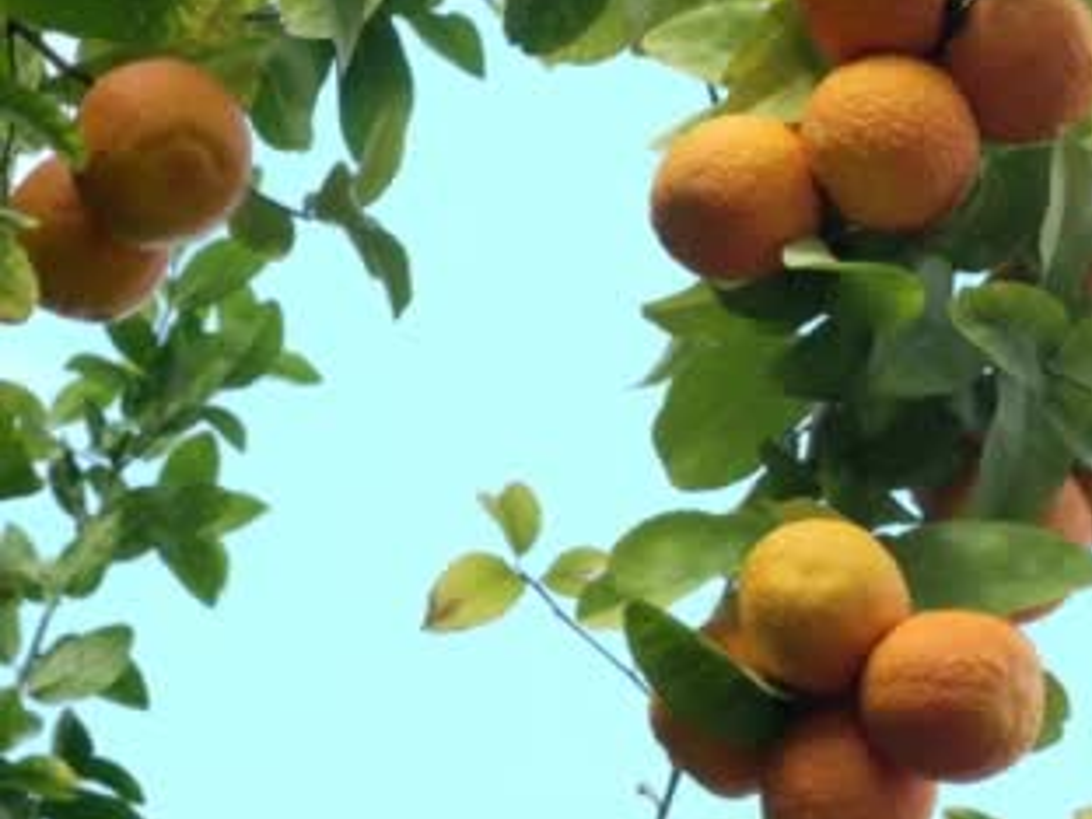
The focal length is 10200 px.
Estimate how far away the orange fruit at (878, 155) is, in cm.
387.3
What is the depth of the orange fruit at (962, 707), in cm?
379.5
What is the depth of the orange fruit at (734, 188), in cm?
387.4
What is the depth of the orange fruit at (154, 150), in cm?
395.0
